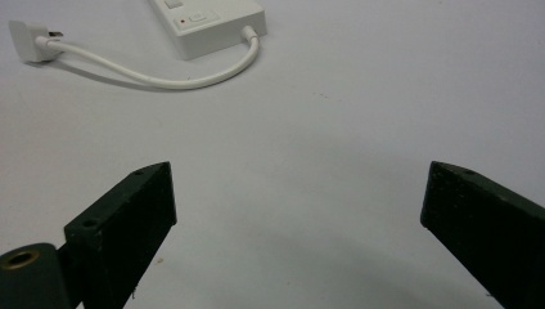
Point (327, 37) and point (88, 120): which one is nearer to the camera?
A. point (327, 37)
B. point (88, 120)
B.
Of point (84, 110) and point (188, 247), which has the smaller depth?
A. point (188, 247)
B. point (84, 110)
A.
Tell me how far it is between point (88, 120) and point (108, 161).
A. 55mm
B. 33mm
A.
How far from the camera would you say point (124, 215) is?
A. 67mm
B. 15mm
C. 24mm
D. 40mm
A.
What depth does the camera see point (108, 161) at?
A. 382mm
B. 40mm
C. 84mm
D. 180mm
D.
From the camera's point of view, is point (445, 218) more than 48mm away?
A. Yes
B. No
A.
